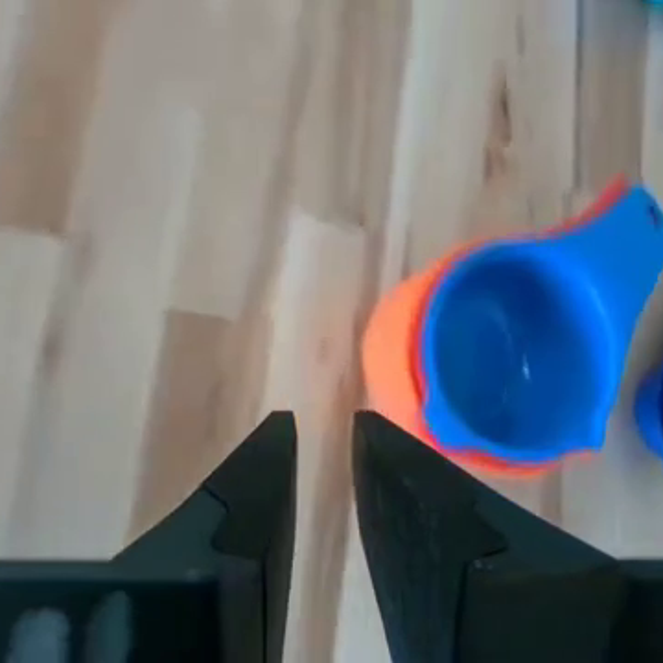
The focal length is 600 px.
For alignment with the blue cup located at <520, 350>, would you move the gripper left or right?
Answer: Aligning the TCP with the blue cup located at <520, 350> requires a shift to the right.
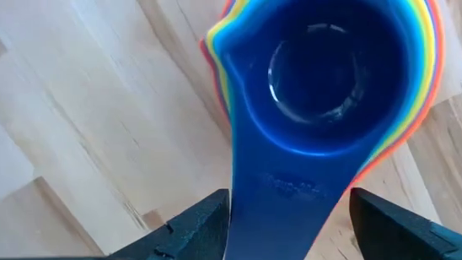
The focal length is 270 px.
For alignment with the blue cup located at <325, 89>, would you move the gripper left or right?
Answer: Aligning the TCP with the blue cup located at <325, 89> requires a shift to the right.
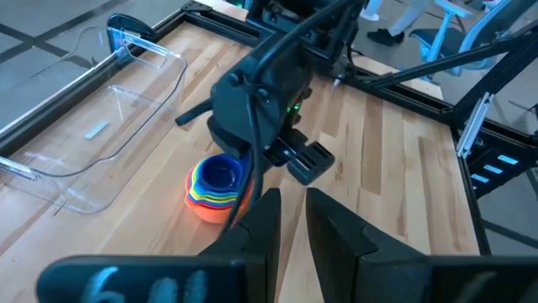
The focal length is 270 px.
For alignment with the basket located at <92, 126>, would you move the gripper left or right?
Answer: Aligning the TCP with the basket located at <92, 126> requires a shift to the left.
